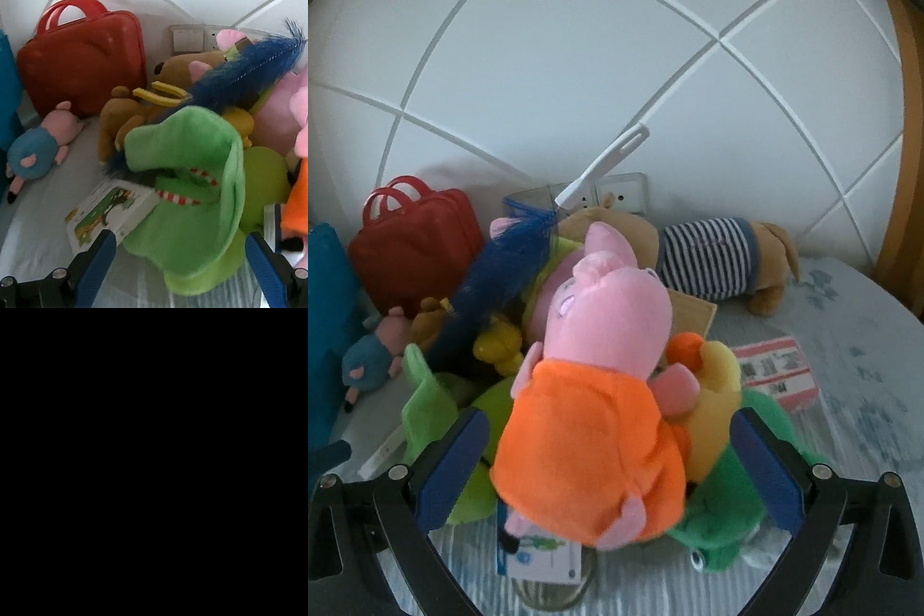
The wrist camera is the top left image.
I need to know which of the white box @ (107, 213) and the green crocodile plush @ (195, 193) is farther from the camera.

I'd go with the white box.

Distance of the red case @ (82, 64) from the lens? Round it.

Around 0.35 m.

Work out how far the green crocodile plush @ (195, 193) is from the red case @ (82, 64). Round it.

Approximately 0.33 m.

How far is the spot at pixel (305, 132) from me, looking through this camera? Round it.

It's about 0.15 m away.

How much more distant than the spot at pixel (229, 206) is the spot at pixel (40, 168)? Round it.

0.21 m behind.

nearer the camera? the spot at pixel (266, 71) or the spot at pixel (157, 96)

The spot at pixel (266, 71), it seems.

